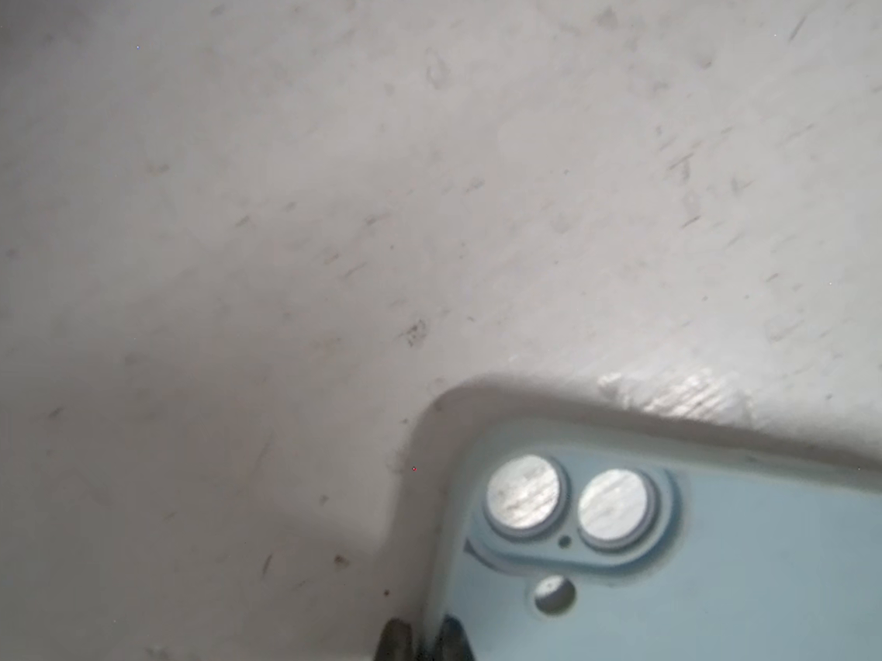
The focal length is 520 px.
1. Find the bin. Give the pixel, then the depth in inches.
I don't see any bin in this image.
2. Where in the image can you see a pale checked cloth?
This photo doesn't show any pale checked cloth.
3. Point to the case.
(807, 641)
